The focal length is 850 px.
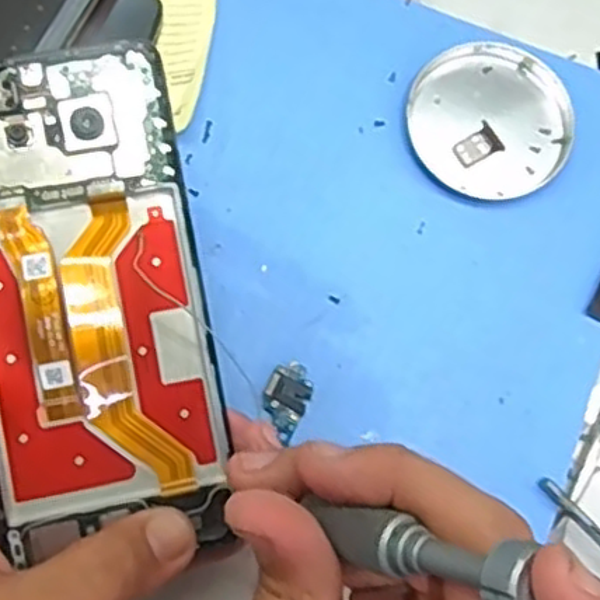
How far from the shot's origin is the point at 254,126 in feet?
1.101

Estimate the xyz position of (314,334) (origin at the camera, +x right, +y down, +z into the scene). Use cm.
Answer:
(0.5, 1.3, 31.6)

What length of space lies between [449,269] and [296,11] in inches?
4.97

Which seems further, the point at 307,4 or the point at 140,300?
the point at 307,4

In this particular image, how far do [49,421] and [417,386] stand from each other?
0.431ft

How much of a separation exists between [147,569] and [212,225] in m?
0.134

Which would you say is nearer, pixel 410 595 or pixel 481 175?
pixel 410 595

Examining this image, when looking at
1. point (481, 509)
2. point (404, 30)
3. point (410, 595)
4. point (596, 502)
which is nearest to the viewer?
point (481, 509)

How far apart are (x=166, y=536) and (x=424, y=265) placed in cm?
14.1

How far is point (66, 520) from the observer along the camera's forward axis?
258 millimetres

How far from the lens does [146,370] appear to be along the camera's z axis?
0.879 ft

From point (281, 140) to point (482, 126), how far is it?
80 millimetres

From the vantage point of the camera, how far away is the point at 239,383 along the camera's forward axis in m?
0.306

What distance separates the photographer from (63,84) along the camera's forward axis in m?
0.262

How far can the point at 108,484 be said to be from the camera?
264 millimetres

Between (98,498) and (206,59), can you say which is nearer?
(98,498)

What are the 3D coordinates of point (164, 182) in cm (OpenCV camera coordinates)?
(-4.3, -3.7, 26.7)

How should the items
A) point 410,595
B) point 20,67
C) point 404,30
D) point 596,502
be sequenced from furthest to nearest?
point 404,30, point 596,502, point 20,67, point 410,595

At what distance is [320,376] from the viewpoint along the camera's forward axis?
0.311m

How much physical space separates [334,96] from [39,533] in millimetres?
200

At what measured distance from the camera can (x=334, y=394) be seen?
0.309m

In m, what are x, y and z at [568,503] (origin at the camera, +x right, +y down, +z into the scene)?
(0.092, 0.070, 0.297)

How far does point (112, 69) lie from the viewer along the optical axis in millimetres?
264
